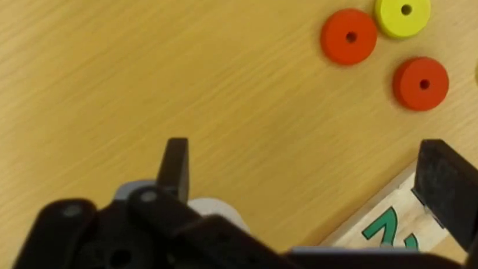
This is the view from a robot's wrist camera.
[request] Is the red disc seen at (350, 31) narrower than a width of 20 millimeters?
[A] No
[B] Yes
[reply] [A]
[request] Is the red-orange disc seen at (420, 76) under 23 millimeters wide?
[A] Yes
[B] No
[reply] [B]
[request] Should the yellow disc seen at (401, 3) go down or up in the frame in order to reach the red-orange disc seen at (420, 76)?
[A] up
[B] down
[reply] [B]
